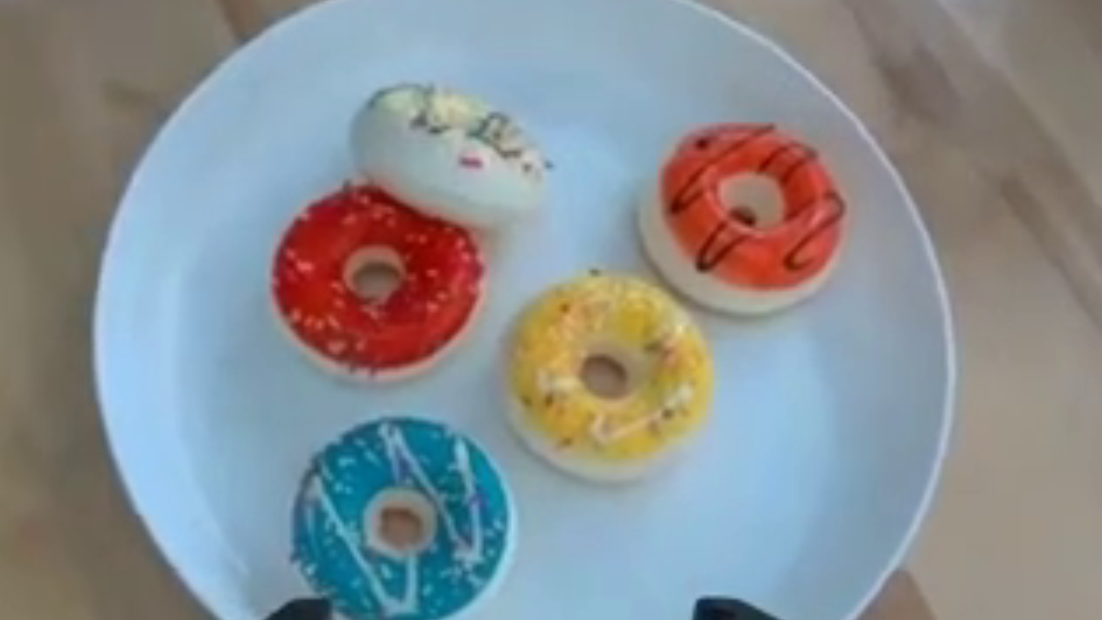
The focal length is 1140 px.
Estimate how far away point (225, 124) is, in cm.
28.1
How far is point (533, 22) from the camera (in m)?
0.298
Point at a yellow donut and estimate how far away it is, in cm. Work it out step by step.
Location: (610, 397)
Opposite edges: (509, 376), (711, 376)
Apparent size = 711 - 509 = 202 px
True size ~ 4.6 cm
Depth = focal length * true size / apparent size = 1140 * 4.6 / 202 = 26.0 cm
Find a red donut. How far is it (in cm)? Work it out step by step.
Location: (376, 274)
Opposite edges: (280, 245), (464, 329)
Apparent size = sqrt((464 - 280)**2 + (329 - 245)**2) = 202 px
True size ~ 4.7 cm
Depth = focal length * true size / apparent size = 1140 * 4.7 / 202 = 26.5 cm
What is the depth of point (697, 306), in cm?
28.3
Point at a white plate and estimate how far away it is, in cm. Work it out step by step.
Location: (778, 513)
Opposite edges: (168, 555), (873, 145)
Apparent size = sqrt((873 - 168)**2 + (555 - 145)**2) = 816 px
True size ~ 19.5 cm
Depth = focal length * true size / apparent size = 1140 * 19.5 / 816 = 27.2 cm
